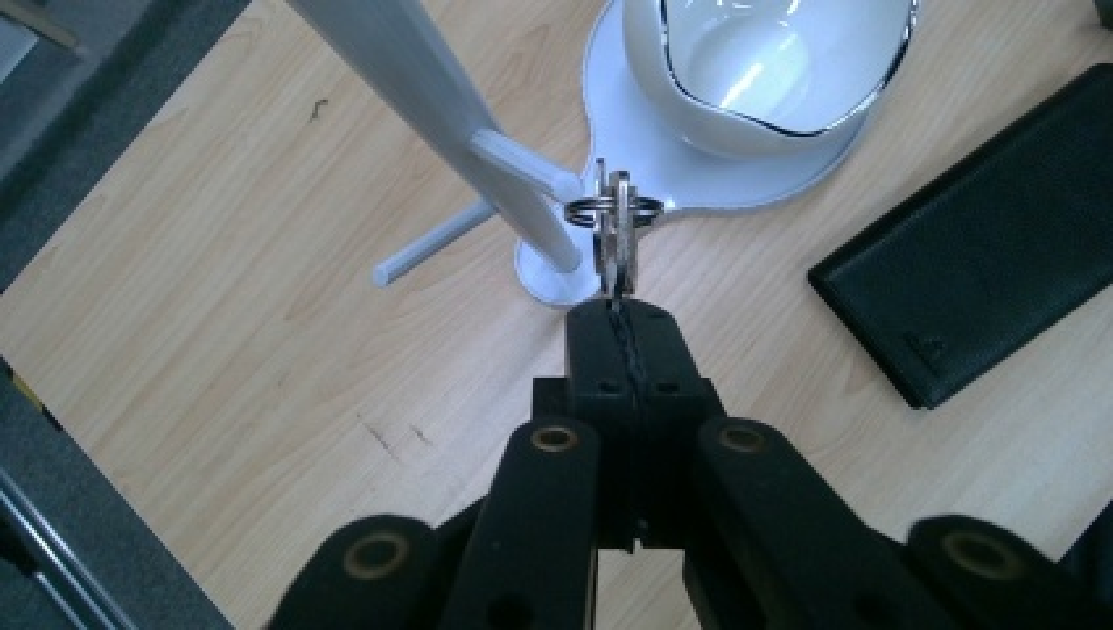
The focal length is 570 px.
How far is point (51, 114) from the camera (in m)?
1.13
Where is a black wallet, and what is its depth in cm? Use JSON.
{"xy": [983, 258], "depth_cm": 29.4}
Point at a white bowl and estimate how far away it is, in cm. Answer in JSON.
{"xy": [759, 72], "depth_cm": 32.3}
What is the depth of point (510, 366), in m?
0.34
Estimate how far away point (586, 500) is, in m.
0.06
